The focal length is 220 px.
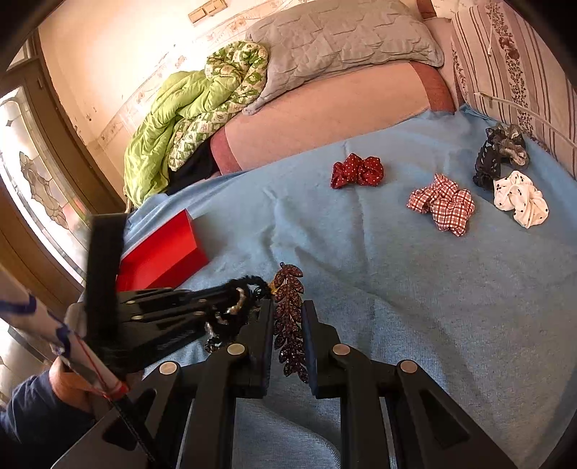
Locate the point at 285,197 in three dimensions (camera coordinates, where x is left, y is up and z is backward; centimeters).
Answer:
(-0.1, 9.5, -40.6)

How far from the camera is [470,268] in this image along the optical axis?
6.26 inches

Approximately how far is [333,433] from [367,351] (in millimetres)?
72

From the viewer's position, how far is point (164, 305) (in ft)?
0.634

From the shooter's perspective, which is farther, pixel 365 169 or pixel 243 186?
pixel 243 186

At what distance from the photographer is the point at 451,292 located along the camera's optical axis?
0.156 metres

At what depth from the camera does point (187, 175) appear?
759 mm

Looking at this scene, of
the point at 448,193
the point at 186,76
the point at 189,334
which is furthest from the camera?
the point at 186,76

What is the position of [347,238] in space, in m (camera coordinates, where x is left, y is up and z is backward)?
(-0.078, 0.012, -0.267)

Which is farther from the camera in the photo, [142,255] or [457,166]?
[142,255]

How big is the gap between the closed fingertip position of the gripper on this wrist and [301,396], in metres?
0.087

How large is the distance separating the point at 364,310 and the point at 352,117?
1.794 feet

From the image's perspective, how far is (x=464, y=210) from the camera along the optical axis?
17.3 cm

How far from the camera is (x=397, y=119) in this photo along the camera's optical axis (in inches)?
19.09

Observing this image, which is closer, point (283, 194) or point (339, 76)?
point (283, 194)

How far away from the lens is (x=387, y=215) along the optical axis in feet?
0.866

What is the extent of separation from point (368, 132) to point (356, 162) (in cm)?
29.9

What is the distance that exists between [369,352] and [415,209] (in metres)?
0.175

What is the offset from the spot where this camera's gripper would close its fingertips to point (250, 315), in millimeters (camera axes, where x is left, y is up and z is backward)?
(36, -30, -84)

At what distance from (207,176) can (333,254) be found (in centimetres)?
66.0

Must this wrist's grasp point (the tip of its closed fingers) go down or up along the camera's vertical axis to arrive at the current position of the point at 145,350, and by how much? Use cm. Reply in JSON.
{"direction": "down", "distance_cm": 2.9}

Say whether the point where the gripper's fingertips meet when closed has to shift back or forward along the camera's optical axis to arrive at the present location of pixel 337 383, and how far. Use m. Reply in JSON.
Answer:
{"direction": "back", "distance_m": 0.066}

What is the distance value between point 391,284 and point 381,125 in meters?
0.520

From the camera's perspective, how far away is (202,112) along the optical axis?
1.998 feet

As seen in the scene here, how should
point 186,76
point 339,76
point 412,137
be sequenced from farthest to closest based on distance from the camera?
point 186,76 → point 339,76 → point 412,137

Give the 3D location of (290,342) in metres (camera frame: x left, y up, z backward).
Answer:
(-0.003, -0.049, -0.108)

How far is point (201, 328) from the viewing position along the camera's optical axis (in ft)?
0.505
